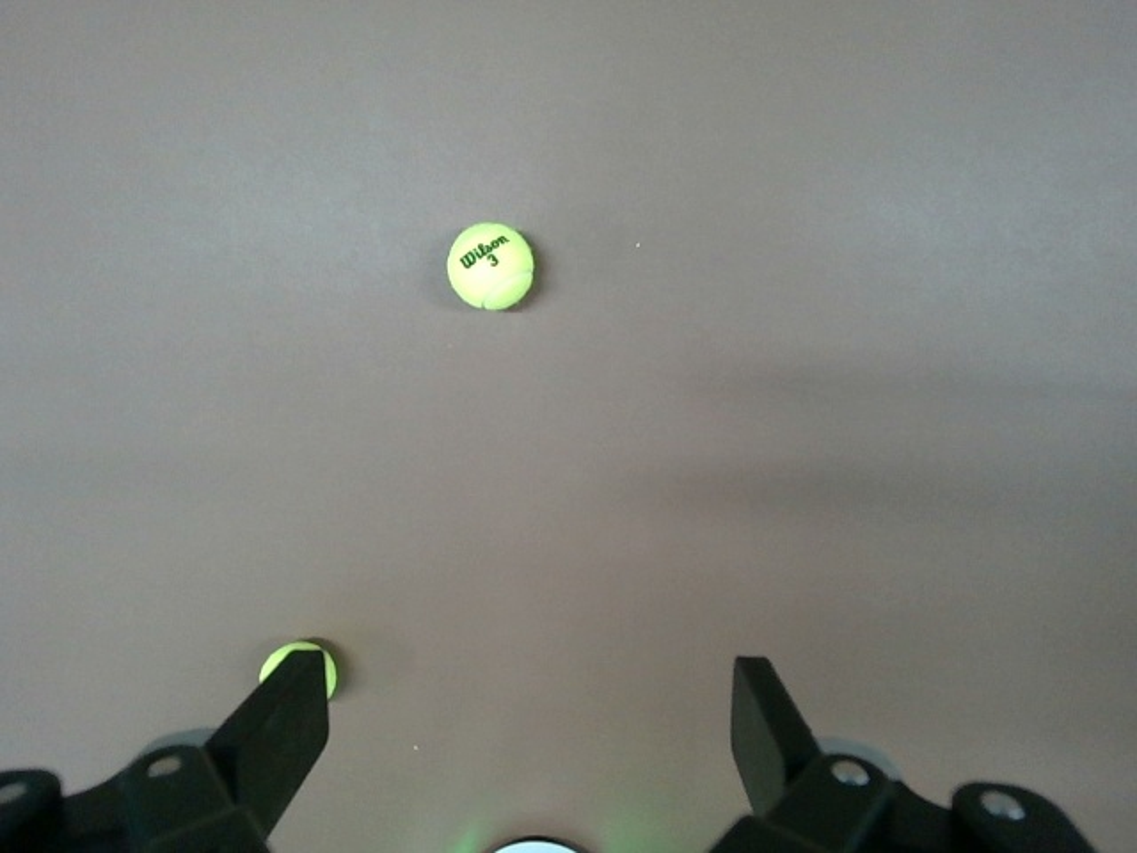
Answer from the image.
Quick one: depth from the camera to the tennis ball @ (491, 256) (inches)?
21.4 in
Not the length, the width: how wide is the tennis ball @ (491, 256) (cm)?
6.8 cm
